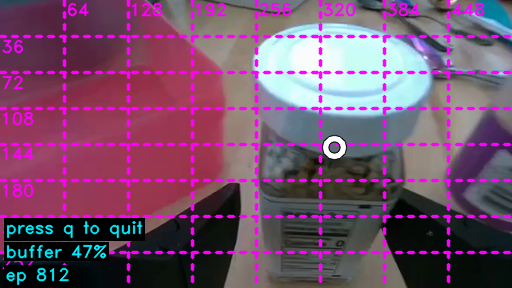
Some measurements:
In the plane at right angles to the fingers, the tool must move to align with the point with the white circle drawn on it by 3mm to the right and 32mm up.
